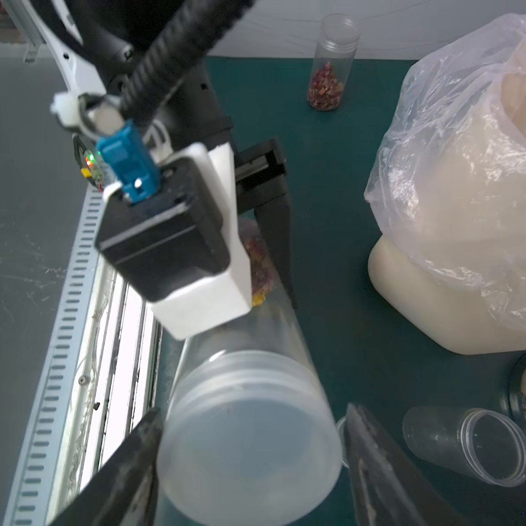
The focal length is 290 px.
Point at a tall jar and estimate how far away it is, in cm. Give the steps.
Position in the image: (338, 31)
Edges: (314, 58), (350, 66)
Apparent span = √((350 - 314)² + (66 - 58)²) = 37 px
Real span ≈ 6.1 cm
Depth = focal length × real span / apparent span = 290 × 6.1 / 37 = 47.8 cm
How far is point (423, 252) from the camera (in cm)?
23.6
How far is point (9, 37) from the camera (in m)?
0.619
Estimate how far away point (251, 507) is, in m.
0.087
